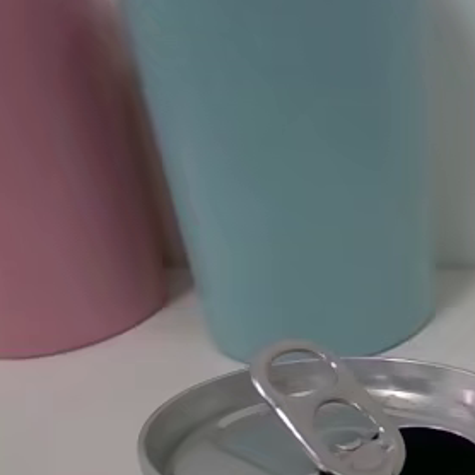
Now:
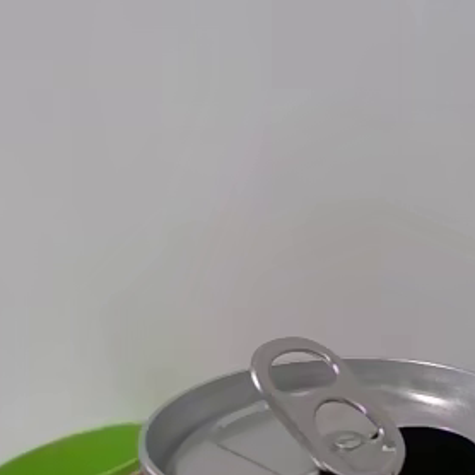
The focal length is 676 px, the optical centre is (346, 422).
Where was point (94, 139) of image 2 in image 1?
out of view
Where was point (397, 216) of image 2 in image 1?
out of view
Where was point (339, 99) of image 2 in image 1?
out of view
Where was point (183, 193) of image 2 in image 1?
out of view
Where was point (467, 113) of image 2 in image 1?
out of view
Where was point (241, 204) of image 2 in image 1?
out of view
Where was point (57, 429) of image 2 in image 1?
out of view
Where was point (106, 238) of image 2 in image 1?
out of view
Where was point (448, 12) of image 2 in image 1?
out of view
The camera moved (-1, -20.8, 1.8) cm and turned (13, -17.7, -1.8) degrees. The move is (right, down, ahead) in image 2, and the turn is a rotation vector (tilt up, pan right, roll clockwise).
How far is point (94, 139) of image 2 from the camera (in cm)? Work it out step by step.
Match in image 1: out of view, so can't triangulate
Estimated depth ≈ 54.6 cm
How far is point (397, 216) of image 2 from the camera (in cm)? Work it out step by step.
Match in image 1: out of view, so can't triangulate
Estimated depth ≈ 42.7 cm
